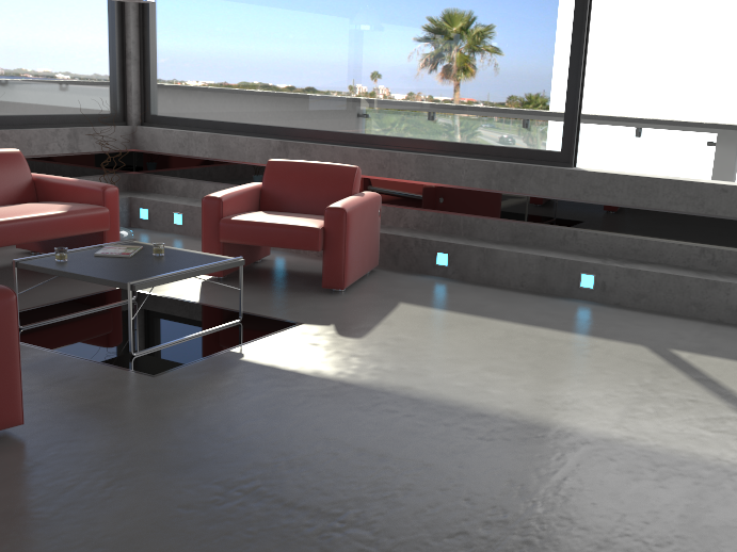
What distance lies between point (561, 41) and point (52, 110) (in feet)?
15.9

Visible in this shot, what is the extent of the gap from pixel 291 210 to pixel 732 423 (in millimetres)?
4228

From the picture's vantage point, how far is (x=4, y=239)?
6.70 metres

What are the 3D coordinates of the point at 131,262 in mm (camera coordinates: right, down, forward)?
(-1465, -80, 5947)

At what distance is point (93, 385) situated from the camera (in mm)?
4952

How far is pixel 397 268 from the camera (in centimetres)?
818

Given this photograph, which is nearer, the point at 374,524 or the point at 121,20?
the point at 374,524

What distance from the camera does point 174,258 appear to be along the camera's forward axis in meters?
6.13

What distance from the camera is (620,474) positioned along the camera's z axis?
406cm

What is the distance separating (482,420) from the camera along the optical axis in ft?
15.3

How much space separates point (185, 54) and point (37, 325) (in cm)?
448

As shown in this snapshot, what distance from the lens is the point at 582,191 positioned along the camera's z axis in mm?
7630

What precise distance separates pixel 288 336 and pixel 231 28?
14.5ft

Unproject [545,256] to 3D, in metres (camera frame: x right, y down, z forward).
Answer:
(1.41, -0.16, 7.47)

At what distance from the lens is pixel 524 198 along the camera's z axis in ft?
25.9

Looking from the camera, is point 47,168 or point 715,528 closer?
point 715,528

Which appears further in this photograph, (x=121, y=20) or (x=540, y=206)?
(x=121, y=20)

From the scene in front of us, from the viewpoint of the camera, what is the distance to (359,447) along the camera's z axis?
4266 millimetres

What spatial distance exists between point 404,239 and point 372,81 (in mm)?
1579

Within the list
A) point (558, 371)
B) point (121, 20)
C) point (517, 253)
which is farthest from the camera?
point (121, 20)

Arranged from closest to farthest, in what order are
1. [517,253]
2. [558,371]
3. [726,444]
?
[726,444] < [558,371] < [517,253]

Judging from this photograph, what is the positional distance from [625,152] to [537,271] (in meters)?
2.95

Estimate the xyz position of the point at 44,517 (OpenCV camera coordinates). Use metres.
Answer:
(-1.19, 0.89, 3.50)
